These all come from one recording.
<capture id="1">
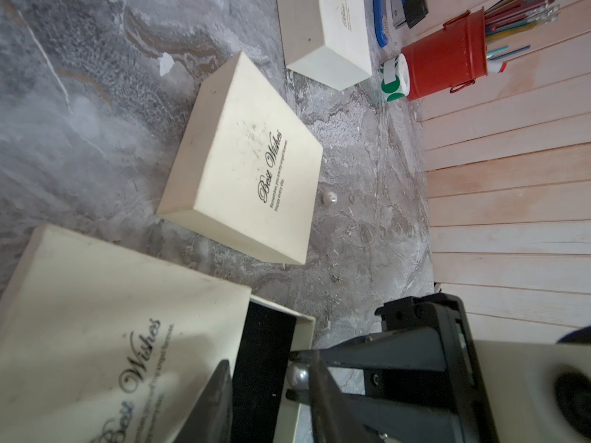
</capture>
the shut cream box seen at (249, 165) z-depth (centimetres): 11.7
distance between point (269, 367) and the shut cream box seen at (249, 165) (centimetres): 10.7
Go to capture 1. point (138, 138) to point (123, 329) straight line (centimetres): 7.9
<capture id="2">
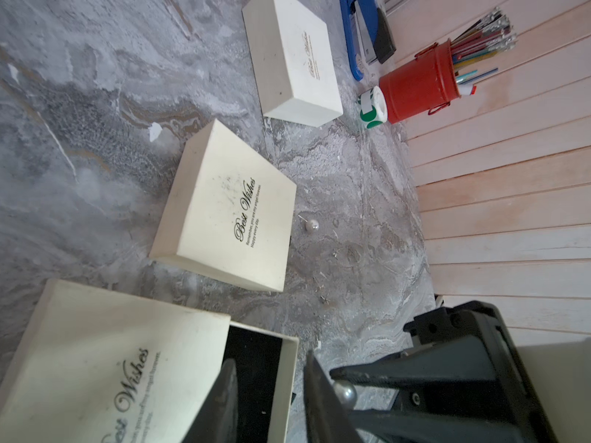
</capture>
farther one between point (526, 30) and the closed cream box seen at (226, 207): point (526, 30)
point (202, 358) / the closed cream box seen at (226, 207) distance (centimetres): 7.3
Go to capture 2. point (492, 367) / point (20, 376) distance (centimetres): 20.3
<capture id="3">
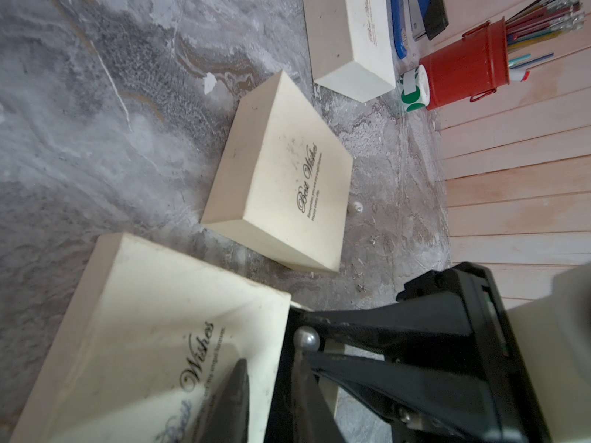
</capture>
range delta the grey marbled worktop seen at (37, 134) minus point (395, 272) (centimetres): -24.9
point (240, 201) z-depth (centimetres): 10.5
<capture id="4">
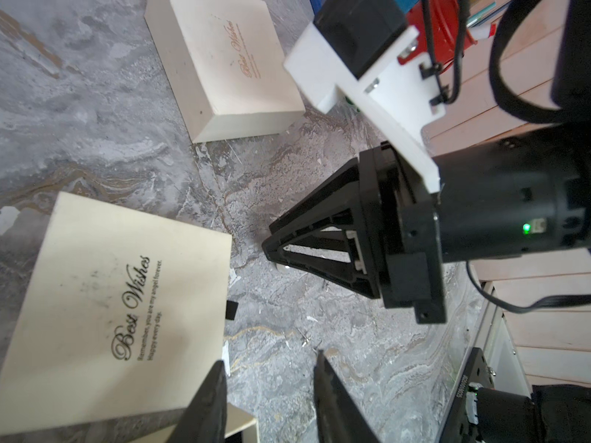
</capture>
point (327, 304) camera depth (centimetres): 22.8
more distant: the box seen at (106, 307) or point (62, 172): point (62, 172)
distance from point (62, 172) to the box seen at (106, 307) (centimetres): 7.6
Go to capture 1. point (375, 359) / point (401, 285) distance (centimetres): 30.6
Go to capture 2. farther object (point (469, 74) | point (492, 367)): point (469, 74)
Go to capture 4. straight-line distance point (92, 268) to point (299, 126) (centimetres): 21.3
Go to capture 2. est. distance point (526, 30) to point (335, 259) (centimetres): 62.5
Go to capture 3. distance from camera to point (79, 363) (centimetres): 5.7
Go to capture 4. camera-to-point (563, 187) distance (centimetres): 11.2
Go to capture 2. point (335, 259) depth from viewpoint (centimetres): 29.1
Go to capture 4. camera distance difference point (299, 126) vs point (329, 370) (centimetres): 17.1
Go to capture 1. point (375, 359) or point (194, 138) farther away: point (375, 359)
